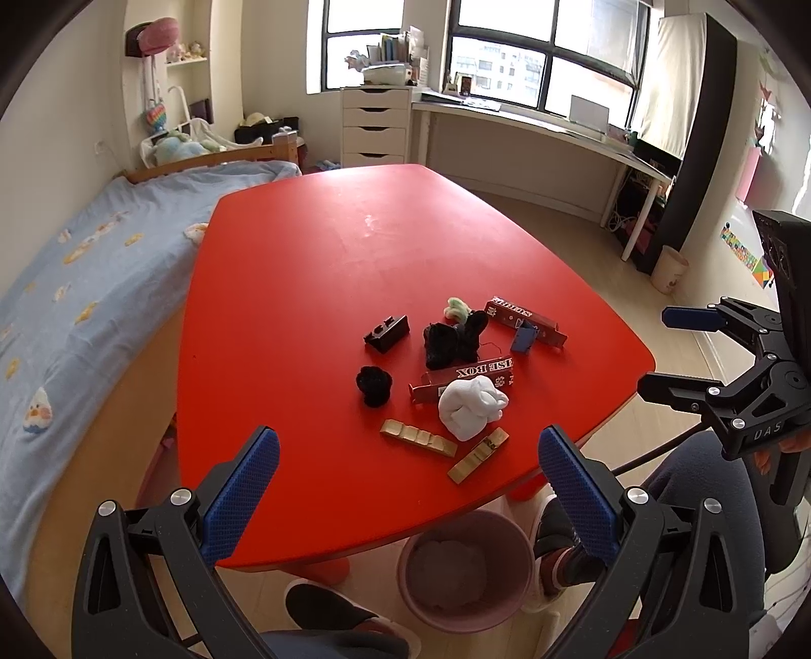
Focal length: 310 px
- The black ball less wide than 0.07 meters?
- yep
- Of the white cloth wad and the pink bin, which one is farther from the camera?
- the pink bin
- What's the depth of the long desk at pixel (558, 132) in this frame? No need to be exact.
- about 1.08 meters
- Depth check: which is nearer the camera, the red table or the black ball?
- the black ball
